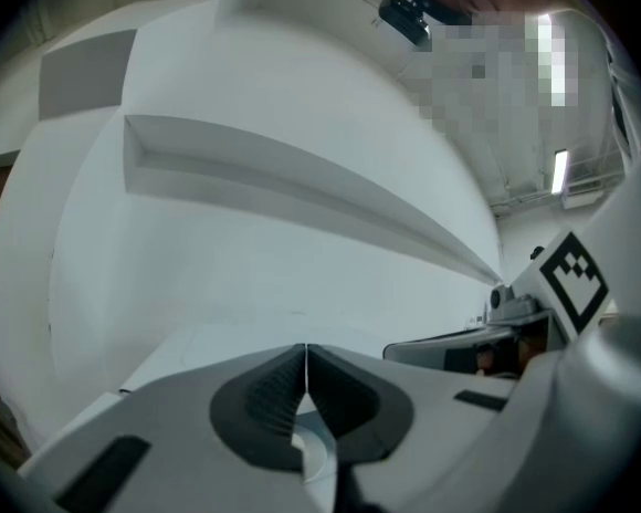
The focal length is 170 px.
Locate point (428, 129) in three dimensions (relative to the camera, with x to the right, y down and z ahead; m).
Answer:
(0.904, -1.053, 1.082)

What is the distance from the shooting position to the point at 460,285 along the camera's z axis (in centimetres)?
119.0

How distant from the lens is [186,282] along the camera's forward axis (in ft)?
1.150

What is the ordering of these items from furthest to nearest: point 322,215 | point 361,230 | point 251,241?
point 361,230 > point 322,215 > point 251,241

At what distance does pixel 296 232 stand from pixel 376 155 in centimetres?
42.0

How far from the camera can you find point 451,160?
123.9 centimetres

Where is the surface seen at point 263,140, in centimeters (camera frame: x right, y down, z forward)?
(-14.3, -30.2, 37.1)

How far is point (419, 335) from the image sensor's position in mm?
787

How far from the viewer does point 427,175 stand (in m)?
0.793

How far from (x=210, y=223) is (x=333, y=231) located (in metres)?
0.403

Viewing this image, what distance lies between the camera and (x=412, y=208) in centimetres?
64.3

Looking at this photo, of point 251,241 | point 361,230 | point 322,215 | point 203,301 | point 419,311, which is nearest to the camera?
point 203,301

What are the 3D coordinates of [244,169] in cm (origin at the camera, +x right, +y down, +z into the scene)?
(-24.0, -28.4, 47.5)

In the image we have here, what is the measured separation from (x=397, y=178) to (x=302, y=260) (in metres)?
0.492

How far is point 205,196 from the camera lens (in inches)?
16.01

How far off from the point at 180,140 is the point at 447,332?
1.685 m

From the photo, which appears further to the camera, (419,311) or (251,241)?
(419,311)

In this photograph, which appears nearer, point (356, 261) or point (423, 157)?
point (356, 261)

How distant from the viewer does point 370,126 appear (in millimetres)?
604

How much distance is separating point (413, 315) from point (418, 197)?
576mm

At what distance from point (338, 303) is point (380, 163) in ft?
1.765

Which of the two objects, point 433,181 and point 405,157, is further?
point 433,181

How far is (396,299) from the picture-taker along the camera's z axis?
72.3cm
